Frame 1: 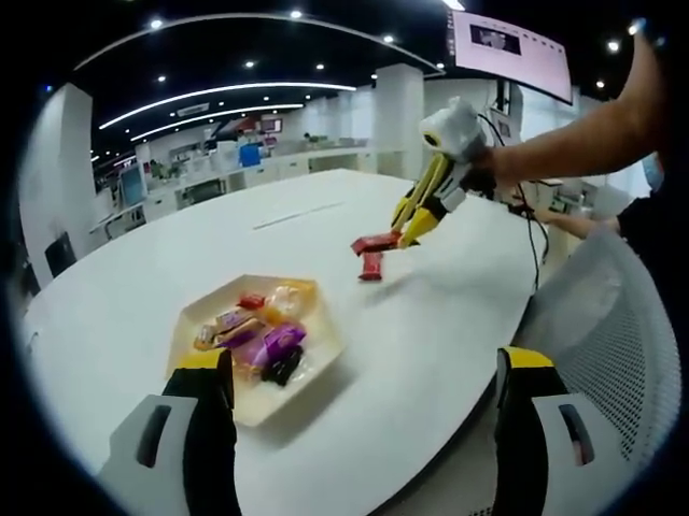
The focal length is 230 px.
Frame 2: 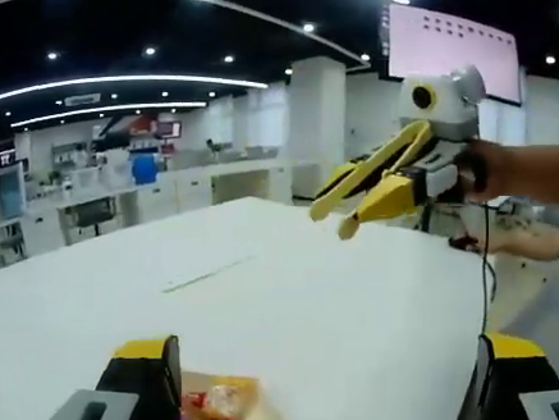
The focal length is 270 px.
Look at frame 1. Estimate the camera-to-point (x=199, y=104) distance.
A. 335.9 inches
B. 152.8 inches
B. 152.8 inches
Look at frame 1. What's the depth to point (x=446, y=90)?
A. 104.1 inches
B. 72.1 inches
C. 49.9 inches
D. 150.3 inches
D. 150.3 inches
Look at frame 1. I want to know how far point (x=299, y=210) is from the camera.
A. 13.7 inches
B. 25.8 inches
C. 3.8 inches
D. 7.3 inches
B. 25.8 inches
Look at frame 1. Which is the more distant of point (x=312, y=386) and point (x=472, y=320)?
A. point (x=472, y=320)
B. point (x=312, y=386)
A. point (x=472, y=320)
